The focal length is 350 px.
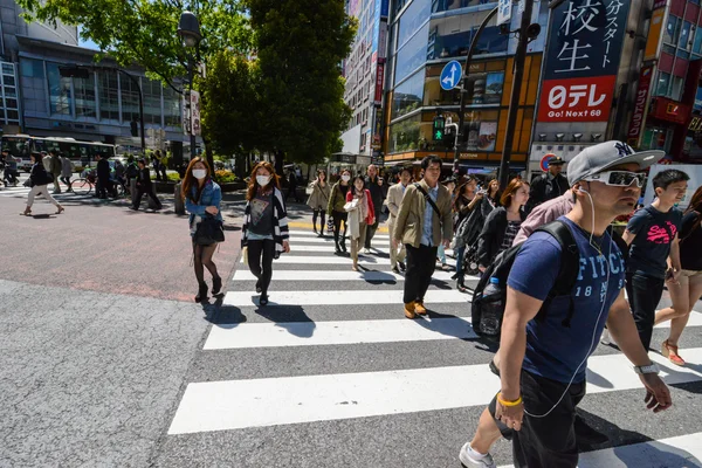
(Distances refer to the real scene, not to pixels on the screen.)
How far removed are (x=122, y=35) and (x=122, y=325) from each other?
60.8 ft

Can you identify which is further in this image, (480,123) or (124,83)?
(124,83)

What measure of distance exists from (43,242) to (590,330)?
900 centimetres

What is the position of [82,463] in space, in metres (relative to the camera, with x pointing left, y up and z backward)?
(1.55, -1.33, -2.02)

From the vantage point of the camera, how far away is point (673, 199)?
10.6ft

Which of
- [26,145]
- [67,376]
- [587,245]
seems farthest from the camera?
[26,145]

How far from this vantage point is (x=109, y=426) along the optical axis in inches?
91.5

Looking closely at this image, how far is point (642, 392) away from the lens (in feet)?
10.4

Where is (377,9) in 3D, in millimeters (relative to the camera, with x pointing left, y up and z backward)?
(-2800, 23833, -37094)

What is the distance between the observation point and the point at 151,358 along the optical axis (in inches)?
125

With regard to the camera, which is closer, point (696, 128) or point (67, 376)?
point (67, 376)

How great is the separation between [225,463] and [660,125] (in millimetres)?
29194

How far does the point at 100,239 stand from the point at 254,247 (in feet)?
16.6

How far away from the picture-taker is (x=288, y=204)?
18.0m

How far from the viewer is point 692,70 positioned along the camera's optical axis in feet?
70.7

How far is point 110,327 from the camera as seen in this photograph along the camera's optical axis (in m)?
3.72

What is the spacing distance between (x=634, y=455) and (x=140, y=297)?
5226 mm

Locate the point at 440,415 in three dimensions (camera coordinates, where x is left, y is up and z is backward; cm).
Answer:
(-69, -140, -268)

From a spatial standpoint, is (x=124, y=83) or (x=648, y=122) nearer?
(x=648, y=122)

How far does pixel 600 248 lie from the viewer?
162 cm

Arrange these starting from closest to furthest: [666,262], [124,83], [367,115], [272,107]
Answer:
1. [666,262]
2. [272,107]
3. [367,115]
4. [124,83]

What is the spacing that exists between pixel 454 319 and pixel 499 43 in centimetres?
2394

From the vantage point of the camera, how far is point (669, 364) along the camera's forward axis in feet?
12.4
